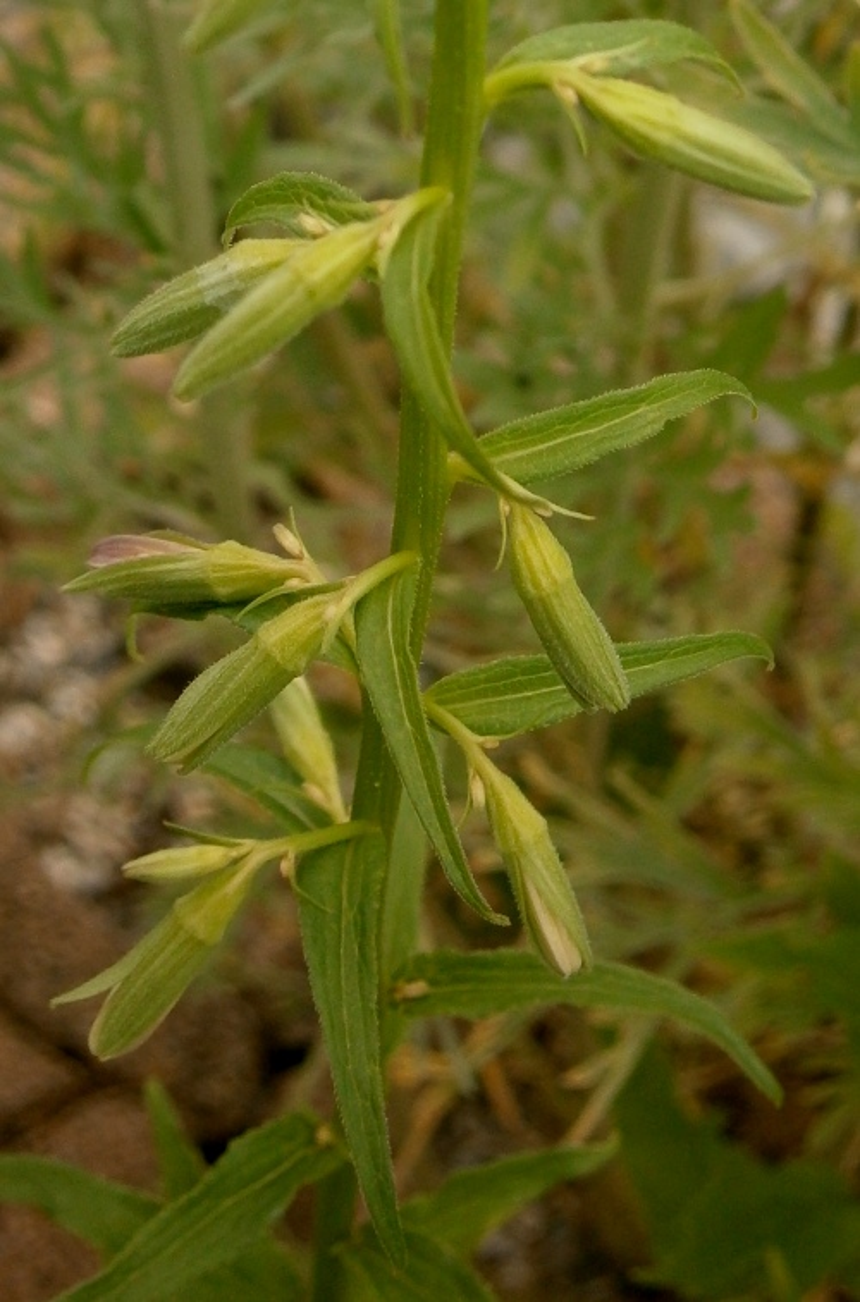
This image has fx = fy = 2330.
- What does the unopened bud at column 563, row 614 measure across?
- Close to 5mm.
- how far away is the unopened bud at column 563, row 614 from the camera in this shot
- Approximately 195mm.
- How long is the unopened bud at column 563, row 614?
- It's 19mm long.
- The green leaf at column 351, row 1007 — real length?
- Roughly 38mm at its longest.
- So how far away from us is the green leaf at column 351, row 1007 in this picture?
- I'd say 209mm.
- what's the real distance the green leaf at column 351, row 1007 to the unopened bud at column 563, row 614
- That's roughly 42mm.
